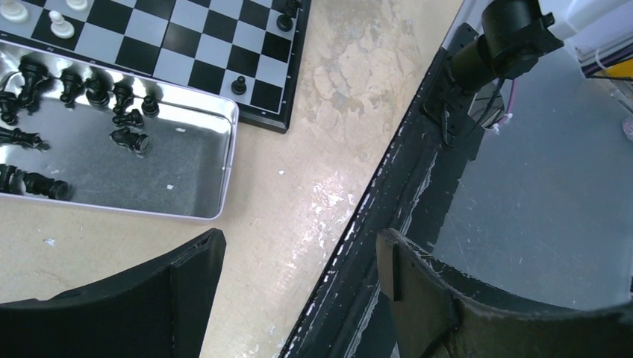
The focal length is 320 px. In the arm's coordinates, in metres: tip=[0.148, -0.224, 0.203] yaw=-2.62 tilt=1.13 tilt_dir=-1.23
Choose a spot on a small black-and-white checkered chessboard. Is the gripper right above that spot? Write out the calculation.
Small black-and-white checkered chessboard: at (189, 42)
Spot straight below the gripper: (241, 253)
Gap right in the picture ≈ -0.071 m
Gap up in the picture ≈ 0.208 m
Picture right, in the arm's axes = (cos(yaw), sin(yaw)) = (cos(-2.62), sin(-2.62)) = (-0.867, -0.498)
Picture up, in the arm's axes = (-sin(yaw), cos(yaw)) = (0.498, -0.867)
Move = gap right × picture right + gap up × picture up = -0.071 × (-0.867, -0.498) + 0.208 × (0.498, -0.867) = (0.165, -0.145) m
Goal = tip + move = (0.148, -0.224) + (0.165, -0.145) = (0.313, -0.369) m
Distance to move = √(0.165² + (-0.145)²) = 0.220 m
Lined up (within 0.02 m)? 0.220 ≥ 0.02, so no
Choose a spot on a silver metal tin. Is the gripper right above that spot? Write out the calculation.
Silver metal tin: at (168, 182)
Spot straight below the gripper: (241, 253)
Gap right in the picture ≈ -0.075 m
Gap up in the picture ≈ 0.065 m
Picture right, in the arm's axes = (cos(yaw), sin(yaw)) = (cos(-2.62), sin(-2.62)) = (-0.867, -0.498)
Picture up, in the arm's axes = (-sin(yaw), cos(yaw)) = (0.498, -0.867)
Move = gap right × picture right + gap up × picture up = -0.075 × (-0.867, -0.498) + 0.065 × (0.498, -0.867) = (0.097, -0.019) m
Goal = tip + move = (0.148, -0.224) + (0.097, -0.019) = (0.245, -0.243) m
Distance to move = √(0.097² + (-0.019)²) = 0.099 m
Lined up (within 0.02 m)? 0.099 ≥ 0.02, so no
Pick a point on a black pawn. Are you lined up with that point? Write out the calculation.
Black pawn: at (133, 118)
Spot straight below the gripper: (241, 253)
Gap right in the picture ≈ -0.110 m
Gap up in the picture ≈ 0.119 m
Picture right, in the arm's axes = (cos(yaw), sin(yaw)) = (cos(-2.62), sin(-2.62)) = (-0.867, -0.498)
Picture up, in the arm's axes = (-sin(yaw), cos(yaw)) = (0.498, -0.867)
Move = gap right × picture right + gap up × picture up = -0.110 × (-0.867, -0.498) + 0.119 × (0.498, -0.867) = (0.155, -0.048) m
Goal = tip + move = (0.148, -0.224) + (0.155, -0.048) = (0.303, -0.272) m
Distance to move = √(0.155² + (-0.048)²) = 0.162 m
Lined up (within 0.02 m)? 0.162 ≥ 0.02, so no
